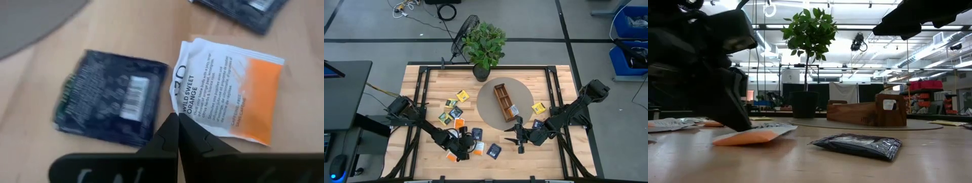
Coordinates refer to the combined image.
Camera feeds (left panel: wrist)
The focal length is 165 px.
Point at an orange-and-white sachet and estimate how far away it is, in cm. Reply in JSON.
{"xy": [228, 96], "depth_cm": 11.0}
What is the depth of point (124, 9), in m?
0.153
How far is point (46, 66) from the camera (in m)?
0.136
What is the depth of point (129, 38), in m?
0.140
